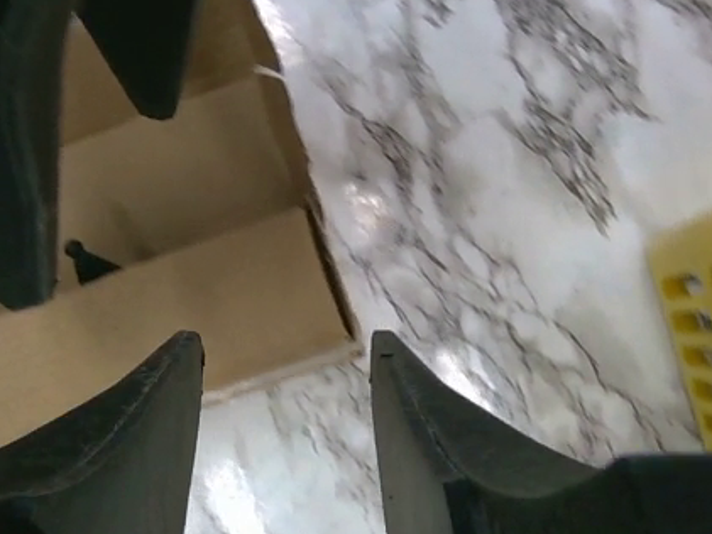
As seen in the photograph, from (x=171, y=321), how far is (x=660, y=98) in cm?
24.2

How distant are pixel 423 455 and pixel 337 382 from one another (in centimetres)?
22.8

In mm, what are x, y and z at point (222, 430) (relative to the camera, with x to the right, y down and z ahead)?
(-63, 76, 307)

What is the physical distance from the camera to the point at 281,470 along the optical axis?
30.7 cm

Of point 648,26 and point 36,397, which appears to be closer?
point 36,397

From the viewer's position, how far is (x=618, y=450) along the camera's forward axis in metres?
0.307

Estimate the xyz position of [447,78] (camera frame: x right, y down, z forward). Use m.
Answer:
(0.042, -0.088, 0.312)

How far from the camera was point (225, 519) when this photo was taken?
0.306 metres

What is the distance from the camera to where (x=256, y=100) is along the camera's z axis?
303 millimetres

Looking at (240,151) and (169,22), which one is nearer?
(169,22)

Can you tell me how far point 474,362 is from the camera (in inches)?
12.13

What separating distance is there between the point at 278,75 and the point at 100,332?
0.138 meters

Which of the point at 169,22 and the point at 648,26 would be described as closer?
the point at 169,22

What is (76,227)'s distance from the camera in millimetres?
305

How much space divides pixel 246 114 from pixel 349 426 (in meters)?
0.152

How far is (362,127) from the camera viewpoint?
312mm

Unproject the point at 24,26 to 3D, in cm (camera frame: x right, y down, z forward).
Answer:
(-4.8, -3.5, 9.2)

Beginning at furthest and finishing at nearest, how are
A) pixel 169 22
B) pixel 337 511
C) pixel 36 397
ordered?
1. pixel 337 511
2. pixel 36 397
3. pixel 169 22

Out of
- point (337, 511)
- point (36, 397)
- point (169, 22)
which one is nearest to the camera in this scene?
point (169, 22)

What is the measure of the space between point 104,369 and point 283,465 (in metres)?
0.122

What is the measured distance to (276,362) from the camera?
213 millimetres

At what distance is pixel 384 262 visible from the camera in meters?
0.310

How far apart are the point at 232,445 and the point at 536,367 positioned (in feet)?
0.474
